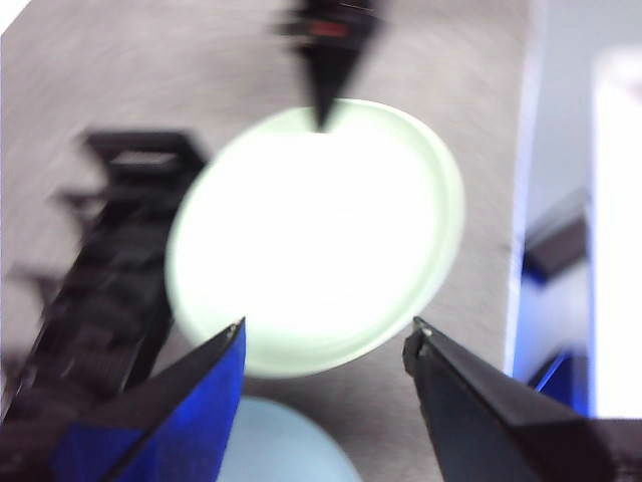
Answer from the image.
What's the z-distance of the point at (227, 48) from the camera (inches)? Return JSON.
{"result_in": 22}
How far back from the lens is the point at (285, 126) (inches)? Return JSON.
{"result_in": 13}
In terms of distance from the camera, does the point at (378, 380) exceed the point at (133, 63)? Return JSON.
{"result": false}
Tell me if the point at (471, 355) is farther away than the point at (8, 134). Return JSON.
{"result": false}
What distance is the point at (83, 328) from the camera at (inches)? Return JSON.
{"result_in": 15}
